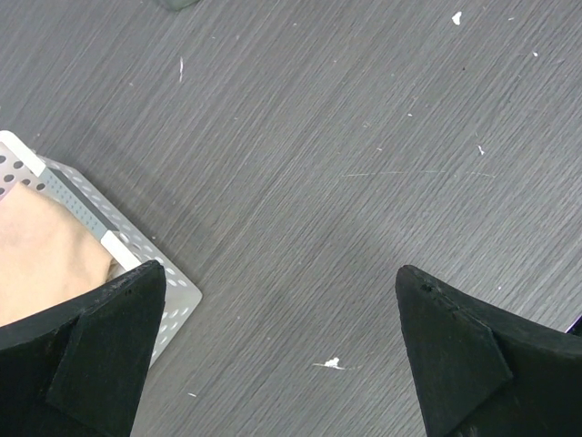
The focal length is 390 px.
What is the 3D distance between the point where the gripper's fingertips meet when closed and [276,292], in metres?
0.170

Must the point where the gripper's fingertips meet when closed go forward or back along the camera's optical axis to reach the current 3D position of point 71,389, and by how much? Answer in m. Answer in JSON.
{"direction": "back", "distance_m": 0.067}

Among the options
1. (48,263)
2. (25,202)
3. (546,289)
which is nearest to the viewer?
(546,289)

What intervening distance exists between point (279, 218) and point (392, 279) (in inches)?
3.95

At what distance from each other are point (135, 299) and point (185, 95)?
0.940 ft

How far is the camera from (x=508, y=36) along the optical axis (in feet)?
0.952

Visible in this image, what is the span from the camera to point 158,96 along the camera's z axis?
372mm

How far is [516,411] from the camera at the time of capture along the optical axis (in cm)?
7.0

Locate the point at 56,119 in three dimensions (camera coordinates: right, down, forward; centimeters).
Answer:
(-24.5, -10.3, 40.5)

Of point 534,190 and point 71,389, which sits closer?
point 71,389

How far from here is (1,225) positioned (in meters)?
0.300

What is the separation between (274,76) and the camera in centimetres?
34.0

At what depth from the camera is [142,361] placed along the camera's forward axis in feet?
0.404

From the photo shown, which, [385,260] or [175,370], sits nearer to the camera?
[385,260]

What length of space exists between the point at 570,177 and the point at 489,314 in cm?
23.2

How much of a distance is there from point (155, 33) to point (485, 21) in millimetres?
295

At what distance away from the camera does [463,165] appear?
287mm

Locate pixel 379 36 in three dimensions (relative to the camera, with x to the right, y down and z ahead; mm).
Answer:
(72, -147, 318)

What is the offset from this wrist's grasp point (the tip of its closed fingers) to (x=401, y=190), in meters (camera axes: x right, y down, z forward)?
(0.088, -0.040, 0.148)

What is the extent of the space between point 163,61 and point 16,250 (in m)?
0.212

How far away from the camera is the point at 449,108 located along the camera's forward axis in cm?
29.5

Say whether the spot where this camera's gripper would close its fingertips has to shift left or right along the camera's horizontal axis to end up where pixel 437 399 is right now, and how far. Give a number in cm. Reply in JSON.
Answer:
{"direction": "right", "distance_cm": 4.4}

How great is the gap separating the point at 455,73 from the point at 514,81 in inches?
1.62

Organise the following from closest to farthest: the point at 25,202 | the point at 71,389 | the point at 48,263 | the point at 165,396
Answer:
the point at 71,389, the point at 48,263, the point at 25,202, the point at 165,396

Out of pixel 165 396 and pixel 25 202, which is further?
pixel 165 396

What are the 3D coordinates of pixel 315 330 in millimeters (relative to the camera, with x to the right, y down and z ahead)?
(18, 86, 302)

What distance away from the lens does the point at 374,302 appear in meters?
0.292
